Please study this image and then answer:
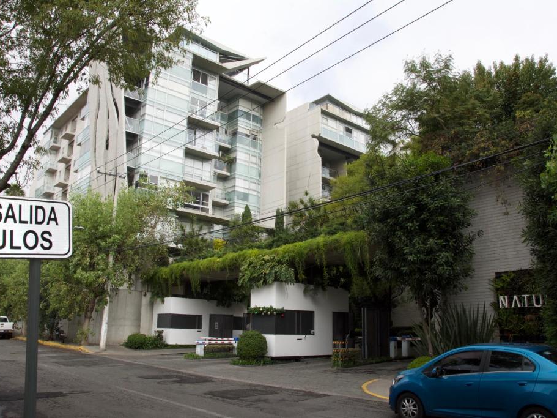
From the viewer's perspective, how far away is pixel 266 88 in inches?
1937

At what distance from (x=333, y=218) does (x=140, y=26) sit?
1605 cm

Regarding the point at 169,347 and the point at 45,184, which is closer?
the point at 169,347

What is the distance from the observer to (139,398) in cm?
1110

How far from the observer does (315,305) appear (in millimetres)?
23541

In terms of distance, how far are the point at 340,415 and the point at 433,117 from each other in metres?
12.6

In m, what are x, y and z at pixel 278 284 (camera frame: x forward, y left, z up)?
(21.94, 0.00, -3.49)

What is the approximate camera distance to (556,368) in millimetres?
7388

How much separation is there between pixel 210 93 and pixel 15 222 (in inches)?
1706

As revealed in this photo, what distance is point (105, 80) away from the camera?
131ft

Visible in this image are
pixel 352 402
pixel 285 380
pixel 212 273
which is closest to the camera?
pixel 352 402

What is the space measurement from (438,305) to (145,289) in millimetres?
20900

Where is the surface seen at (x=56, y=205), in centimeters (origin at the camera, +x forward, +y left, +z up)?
(373, 174, 3)

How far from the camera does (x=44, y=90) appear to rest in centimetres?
966

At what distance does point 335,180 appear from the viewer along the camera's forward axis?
1655 inches

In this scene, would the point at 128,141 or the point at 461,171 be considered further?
the point at 128,141

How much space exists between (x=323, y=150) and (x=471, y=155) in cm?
3805

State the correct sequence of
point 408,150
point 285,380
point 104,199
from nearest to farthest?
point 285,380 → point 408,150 → point 104,199

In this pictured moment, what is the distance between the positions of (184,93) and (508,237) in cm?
3272

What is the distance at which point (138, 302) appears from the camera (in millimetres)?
32010

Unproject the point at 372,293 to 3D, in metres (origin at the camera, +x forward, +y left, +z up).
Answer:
(21.57, -4.31, -3.86)

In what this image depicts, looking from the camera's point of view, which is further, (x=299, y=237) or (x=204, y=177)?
(x=204, y=177)

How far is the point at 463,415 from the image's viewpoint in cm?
823
